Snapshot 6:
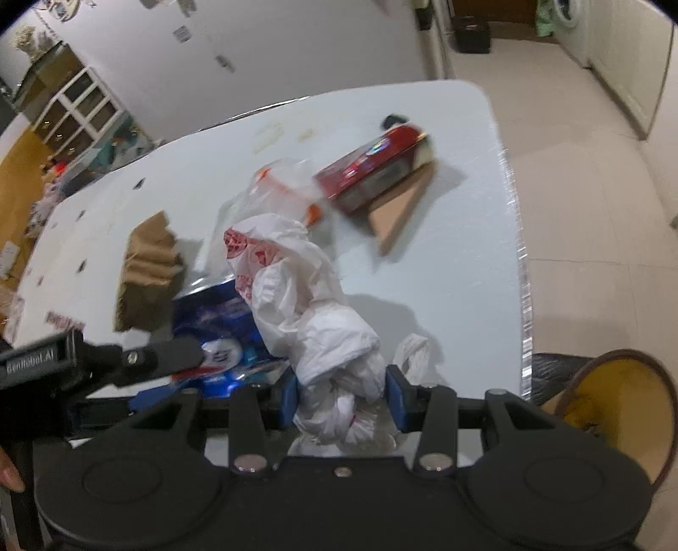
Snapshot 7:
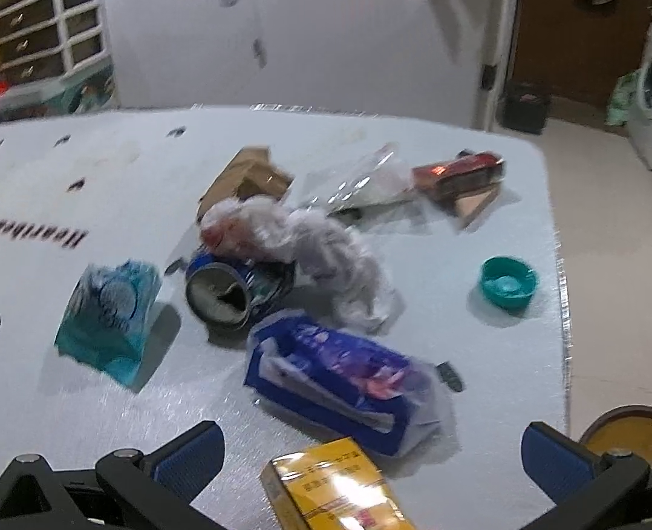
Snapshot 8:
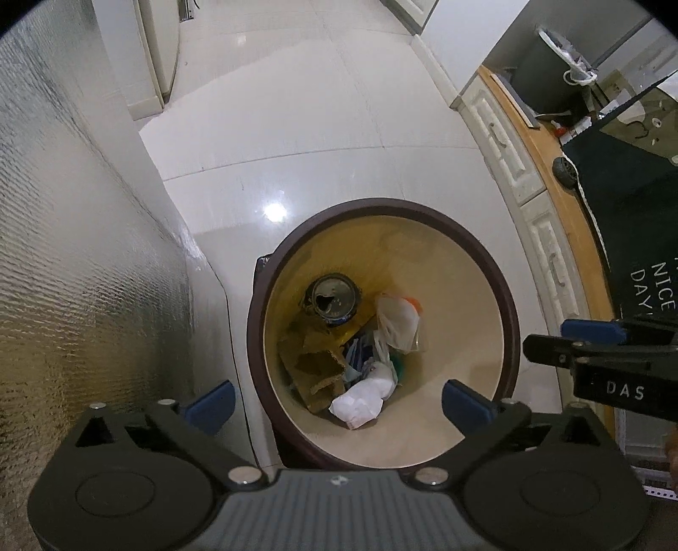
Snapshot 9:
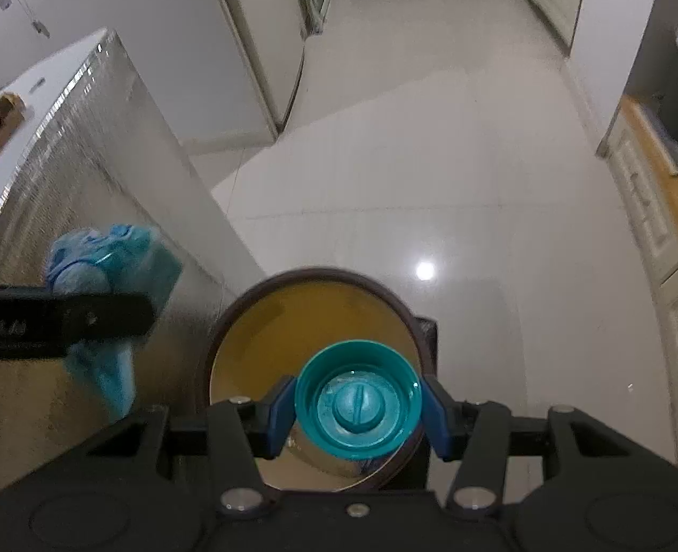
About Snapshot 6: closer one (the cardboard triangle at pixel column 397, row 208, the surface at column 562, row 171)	the cardboard triangle at pixel column 397, row 208
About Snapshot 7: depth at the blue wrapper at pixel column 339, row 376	26.1 centimetres
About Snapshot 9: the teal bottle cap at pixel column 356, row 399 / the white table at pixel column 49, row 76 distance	51.9 centimetres
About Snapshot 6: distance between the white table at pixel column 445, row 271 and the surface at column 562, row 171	127.8 centimetres
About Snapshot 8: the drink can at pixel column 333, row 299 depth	39.5 centimetres
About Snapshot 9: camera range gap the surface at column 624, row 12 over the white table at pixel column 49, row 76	34.3 centimetres
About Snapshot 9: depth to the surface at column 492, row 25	145.6 centimetres
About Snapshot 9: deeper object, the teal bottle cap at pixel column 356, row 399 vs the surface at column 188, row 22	the surface at column 188, row 22
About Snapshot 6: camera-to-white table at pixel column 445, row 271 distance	20.3 centimetres
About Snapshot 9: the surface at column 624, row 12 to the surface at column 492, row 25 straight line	87.5 centimetres
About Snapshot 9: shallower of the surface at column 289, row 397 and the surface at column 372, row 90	the surface at column 289, row 397
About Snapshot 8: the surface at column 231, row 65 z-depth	86.5 centimetres
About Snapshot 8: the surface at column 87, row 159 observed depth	14.9 centimetres
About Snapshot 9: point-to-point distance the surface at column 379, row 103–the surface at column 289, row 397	133.7 centimetres
